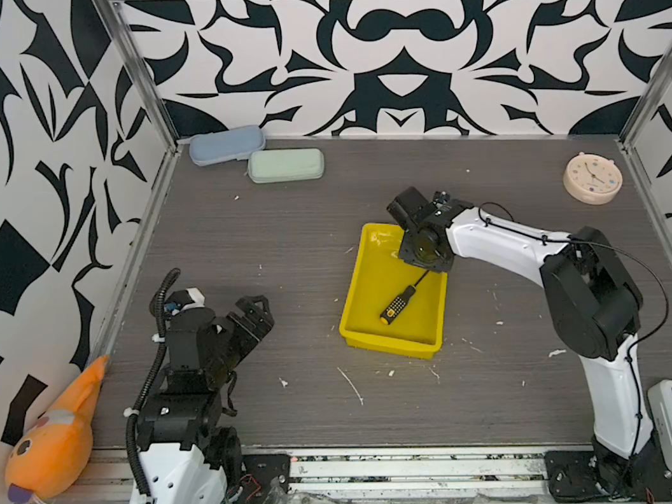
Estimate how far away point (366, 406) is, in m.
0.832
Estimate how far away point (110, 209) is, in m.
1.015
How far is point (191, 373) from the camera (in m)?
0.609
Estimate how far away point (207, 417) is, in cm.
57.8
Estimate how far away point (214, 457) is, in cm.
64.0
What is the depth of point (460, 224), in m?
0.690
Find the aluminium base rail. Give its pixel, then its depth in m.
(321, 479), 0.765 m
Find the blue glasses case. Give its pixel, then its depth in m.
(216, 146), 1.190 m
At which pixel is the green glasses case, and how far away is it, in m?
(273, 165), 1.143 m
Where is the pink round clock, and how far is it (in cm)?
(590, 179), 112.1 cm
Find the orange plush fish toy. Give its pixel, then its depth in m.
(45, 461), 0.696 m
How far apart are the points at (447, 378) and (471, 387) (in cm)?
4.6
